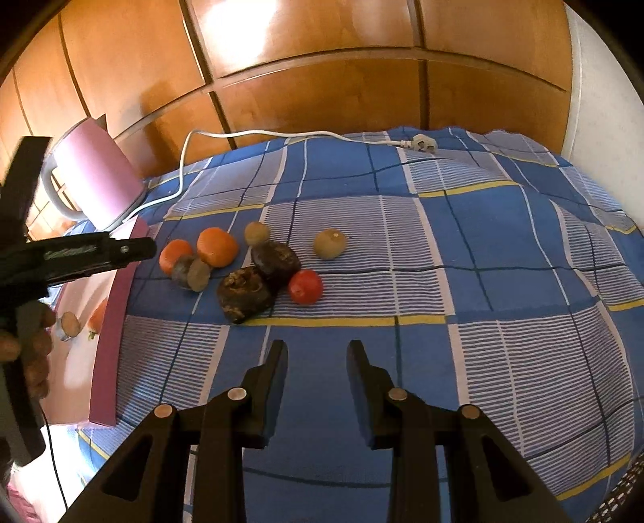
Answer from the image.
The real-world distance between point column 356, row 171 and the blue checked bedsheet at column 462, row 225 is approximately 150 mm.
Measured from the camera, the blue checked bedsheet at column 462, row 225 is 211 mm away.
A string stretched from point column 495, row 206 to point column 481, row 371 would measure 180 mm.
Between point column 356, row 171 and point column 481, row 371, the one that lies farther from the camera is point column 356, row 171.
In this image, the depth of point column 495, row 206 is roughly 206 mm.
Of the pair point column 258, row 231 and point column 251, row 298, the one farther out is point column 258, row 231.
Checking point column 182, row 198 against point column 152, row 313, the one with less depth is point column 152, row 313.
